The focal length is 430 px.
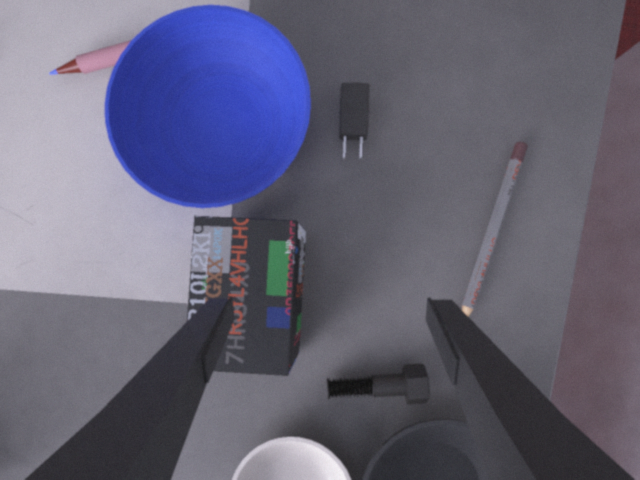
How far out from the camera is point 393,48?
0.35 m

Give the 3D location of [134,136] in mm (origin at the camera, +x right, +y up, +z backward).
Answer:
(-139, 78, -326)

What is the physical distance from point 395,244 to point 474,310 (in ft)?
0.26

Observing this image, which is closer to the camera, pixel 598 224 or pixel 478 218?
pixel 478 218

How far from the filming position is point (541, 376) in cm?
32.6

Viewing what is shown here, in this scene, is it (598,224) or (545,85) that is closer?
(545,85)

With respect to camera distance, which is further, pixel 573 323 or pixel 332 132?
pixel 573 323

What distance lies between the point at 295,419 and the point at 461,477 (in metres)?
0.13

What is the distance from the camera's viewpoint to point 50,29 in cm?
36.3

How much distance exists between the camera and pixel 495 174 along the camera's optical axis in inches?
13.32

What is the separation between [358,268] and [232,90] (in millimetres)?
174

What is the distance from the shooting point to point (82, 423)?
0.34 meters

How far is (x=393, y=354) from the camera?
332 millimetres

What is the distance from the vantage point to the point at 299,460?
0.33 meters

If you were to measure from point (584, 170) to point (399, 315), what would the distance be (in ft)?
0.60

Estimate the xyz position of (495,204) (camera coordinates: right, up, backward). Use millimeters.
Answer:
(134, 27, -332)

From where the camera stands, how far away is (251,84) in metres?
0.35
